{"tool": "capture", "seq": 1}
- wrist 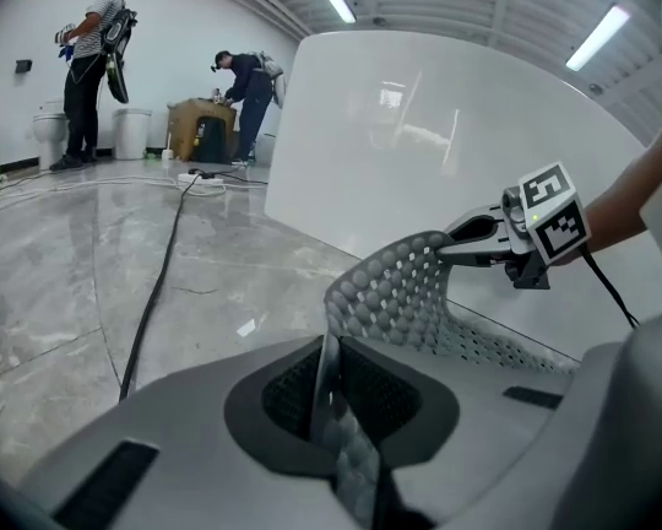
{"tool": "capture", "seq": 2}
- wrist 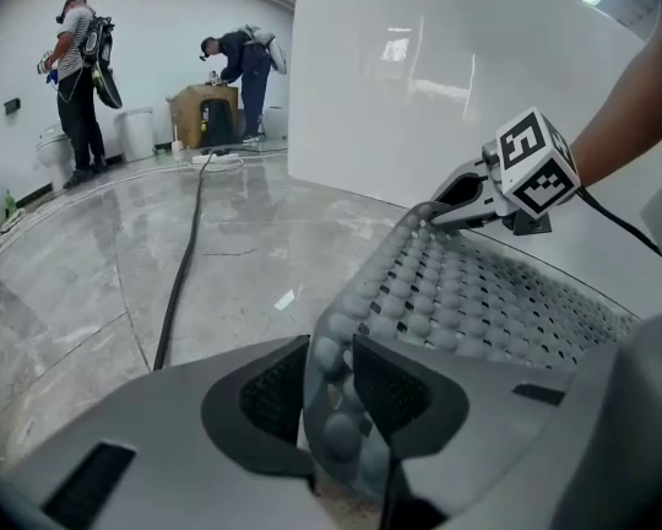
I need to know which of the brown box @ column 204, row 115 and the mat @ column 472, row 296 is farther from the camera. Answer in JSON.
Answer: {"estimate": "brown box"}
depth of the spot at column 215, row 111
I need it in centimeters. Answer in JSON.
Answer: {"estimate_cm": 133.5}
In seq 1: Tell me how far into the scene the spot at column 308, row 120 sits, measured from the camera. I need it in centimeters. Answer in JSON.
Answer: {"estimate_cm": 40.1}
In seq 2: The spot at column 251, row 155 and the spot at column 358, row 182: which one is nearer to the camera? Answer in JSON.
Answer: {"estimate": "spot at column 358, row 182"}
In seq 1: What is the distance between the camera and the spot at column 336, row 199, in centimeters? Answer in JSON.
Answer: {"estimate_cm": 44.5}
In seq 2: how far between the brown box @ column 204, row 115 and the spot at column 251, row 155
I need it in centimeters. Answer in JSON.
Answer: {"estimate_cm": 132.2}
